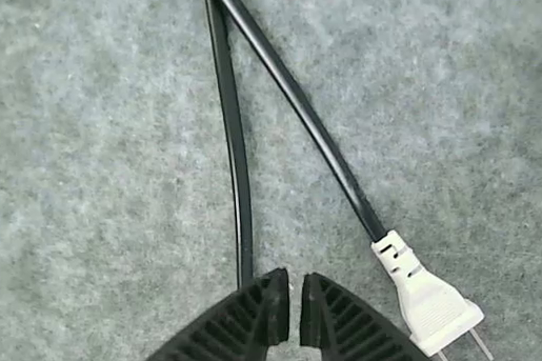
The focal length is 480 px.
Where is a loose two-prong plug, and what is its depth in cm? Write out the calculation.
Pixel: (429, 305)
Endpoints: (408, 325), (449, 284)
Apparent size = sqrt((449 - 408)**2 + (325 - 284)**2) = 58 px
True size ~ 1.8 cm
Depth = focal length * true size / apparent size = 480 * 1.8 / 58 = 14.9 cm
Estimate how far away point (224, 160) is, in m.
0.15
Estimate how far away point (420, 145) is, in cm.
15.6
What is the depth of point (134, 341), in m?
0.15
